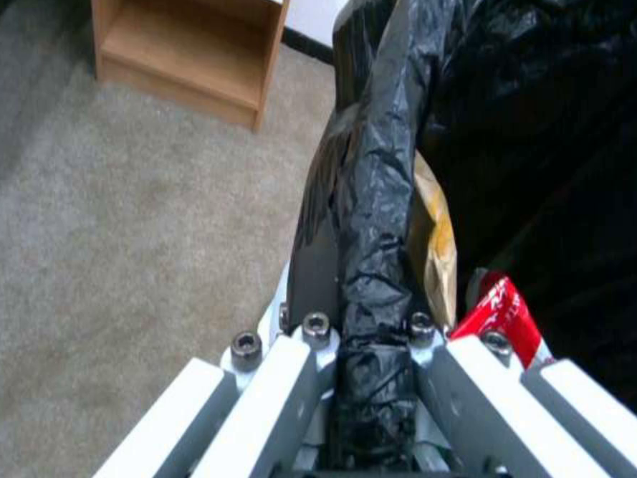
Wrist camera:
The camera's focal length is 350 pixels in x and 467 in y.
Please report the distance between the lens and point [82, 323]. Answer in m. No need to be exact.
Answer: Roughly 0.56 m from the viewpoint.
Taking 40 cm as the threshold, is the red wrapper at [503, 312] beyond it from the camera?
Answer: No.
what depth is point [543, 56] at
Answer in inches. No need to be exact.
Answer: I'd say 8 in.
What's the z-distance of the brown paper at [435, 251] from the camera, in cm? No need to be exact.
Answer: 19 cm from the camera.
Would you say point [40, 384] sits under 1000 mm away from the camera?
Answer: Yes.
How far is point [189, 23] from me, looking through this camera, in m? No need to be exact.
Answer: Somewhere near 0.91 m.
